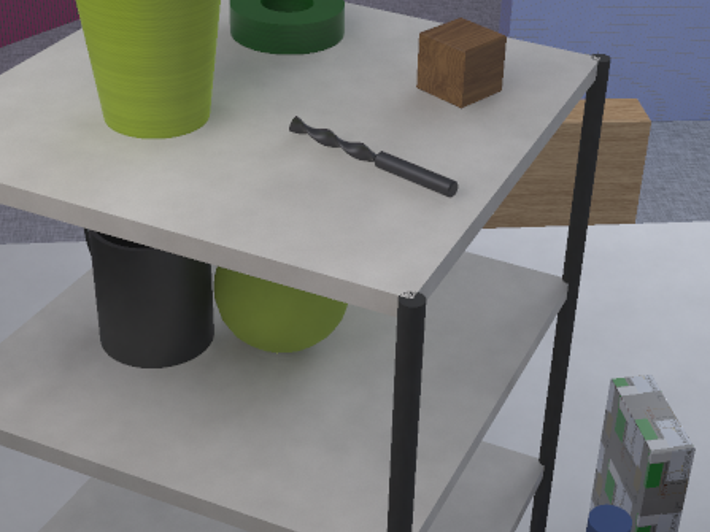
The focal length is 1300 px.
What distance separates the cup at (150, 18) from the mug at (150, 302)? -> 18.7 cm
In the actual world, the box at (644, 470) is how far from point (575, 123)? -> 144.7 cm
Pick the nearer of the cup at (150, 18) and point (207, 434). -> the cup at (150, 18)
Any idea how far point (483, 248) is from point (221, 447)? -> 84.6 cm
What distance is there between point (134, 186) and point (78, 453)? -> 16.7 cm
